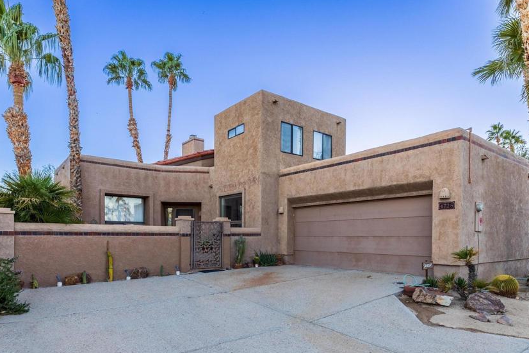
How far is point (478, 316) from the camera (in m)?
6.027
